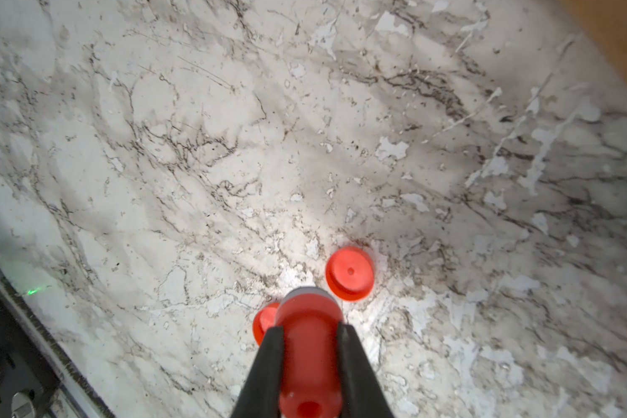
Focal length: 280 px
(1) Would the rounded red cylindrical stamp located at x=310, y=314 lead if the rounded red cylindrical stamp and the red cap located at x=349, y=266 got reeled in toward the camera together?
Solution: Yes
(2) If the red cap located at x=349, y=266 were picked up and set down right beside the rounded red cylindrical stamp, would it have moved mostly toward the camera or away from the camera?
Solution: Toward the camera
